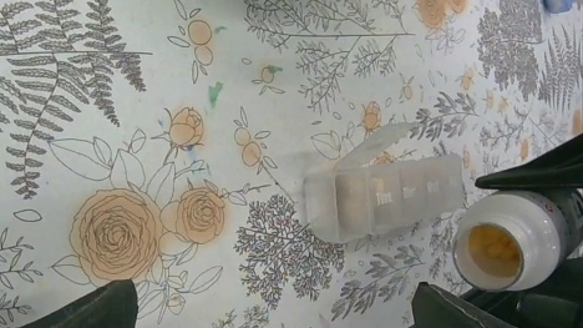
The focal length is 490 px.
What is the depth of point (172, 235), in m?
0.217
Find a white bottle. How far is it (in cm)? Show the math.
Location: (515, 237)
Edges: (519, 191), (522, 289)
Size in the image = √((522 − 519)² + (289 − 191)²) = 98 px
Physical size ≈ 4.8 cm
Distance = focal length × physical size / size in the image = 490 × 4.8 / 98 = 24.0 cm
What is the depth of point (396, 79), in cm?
32.8
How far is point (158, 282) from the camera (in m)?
0.214
